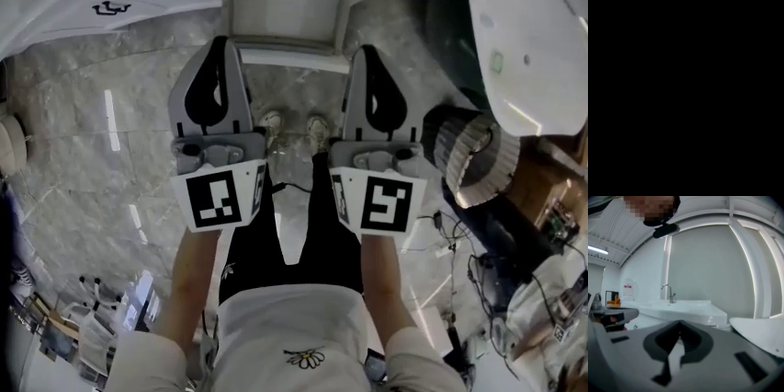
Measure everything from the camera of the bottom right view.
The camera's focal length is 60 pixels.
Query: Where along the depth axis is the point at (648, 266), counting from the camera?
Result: 107.0 cm
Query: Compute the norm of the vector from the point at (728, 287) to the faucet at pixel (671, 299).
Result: 83.5 cm
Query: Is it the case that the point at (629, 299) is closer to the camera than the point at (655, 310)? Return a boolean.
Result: false
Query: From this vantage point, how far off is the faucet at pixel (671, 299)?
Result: 75.9 cm
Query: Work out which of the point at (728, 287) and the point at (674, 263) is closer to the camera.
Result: the point at (728, 287)
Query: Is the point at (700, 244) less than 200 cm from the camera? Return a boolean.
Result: true
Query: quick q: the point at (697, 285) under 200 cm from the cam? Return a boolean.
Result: true
